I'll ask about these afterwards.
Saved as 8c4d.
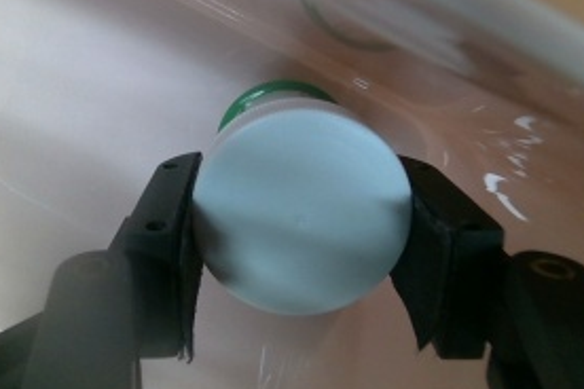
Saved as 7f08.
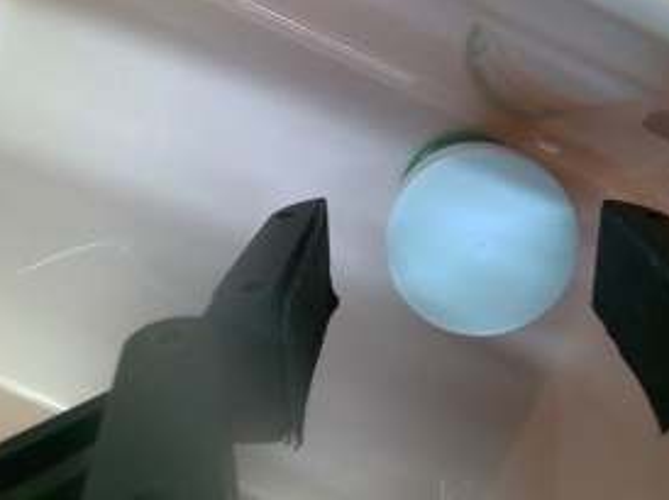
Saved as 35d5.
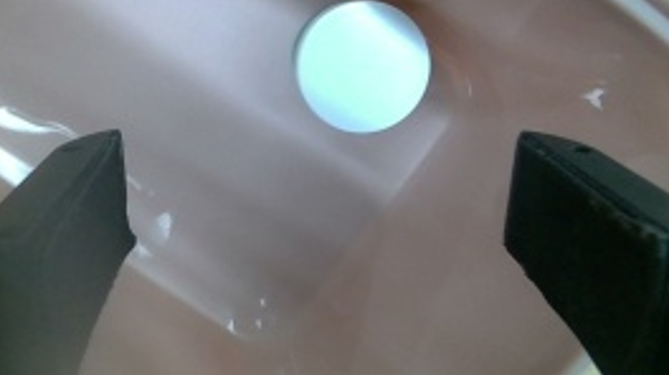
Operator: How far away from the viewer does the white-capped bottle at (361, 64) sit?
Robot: 16.5 cm
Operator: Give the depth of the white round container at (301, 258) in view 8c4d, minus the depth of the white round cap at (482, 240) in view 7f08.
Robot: -2.4 cm
